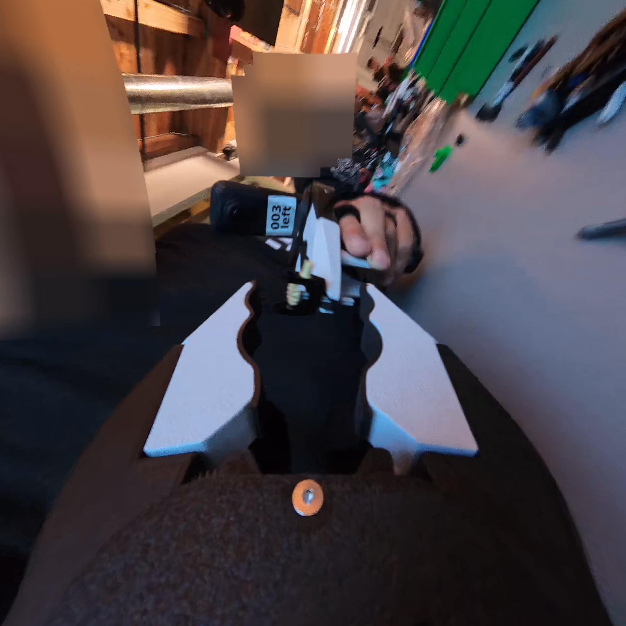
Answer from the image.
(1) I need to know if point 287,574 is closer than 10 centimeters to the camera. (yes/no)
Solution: Yes.
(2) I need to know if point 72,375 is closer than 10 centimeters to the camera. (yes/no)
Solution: No.
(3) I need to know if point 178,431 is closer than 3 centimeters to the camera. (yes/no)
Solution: No.
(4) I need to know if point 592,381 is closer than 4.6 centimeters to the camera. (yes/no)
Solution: No.
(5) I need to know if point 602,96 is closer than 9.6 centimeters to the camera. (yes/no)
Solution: No.
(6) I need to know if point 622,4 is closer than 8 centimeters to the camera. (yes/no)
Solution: No.
